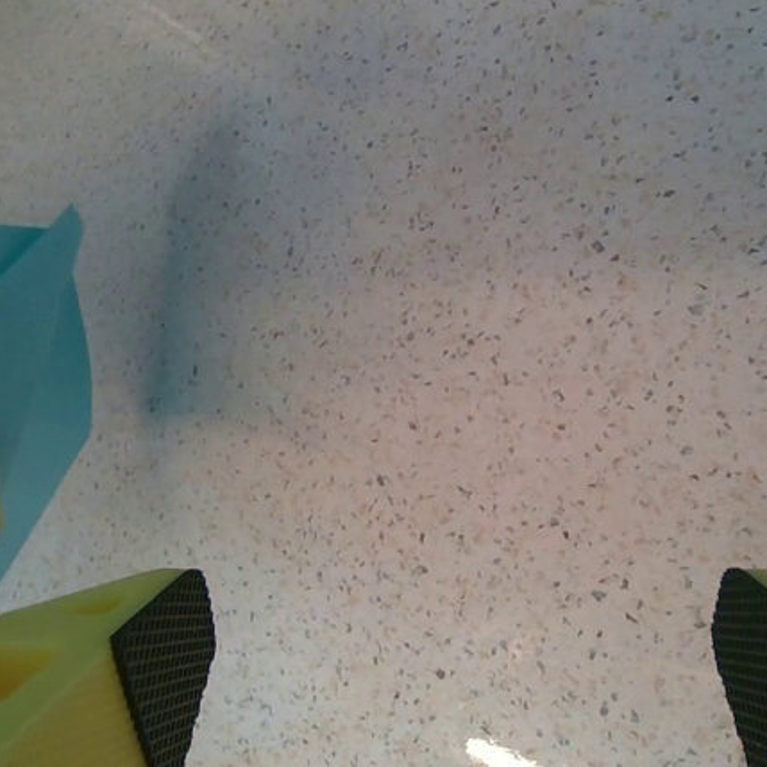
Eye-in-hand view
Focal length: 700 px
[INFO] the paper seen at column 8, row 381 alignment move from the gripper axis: Left by 0.179m and down by 0.063m.
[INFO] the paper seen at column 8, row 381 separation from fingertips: 0.257m.
